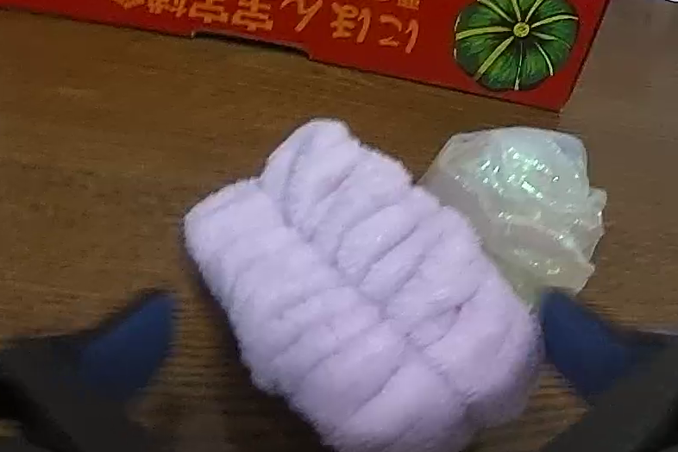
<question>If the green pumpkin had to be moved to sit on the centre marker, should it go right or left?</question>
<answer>left</answer>
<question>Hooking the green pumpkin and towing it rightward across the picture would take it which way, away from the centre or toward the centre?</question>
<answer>away from the centre</answer>
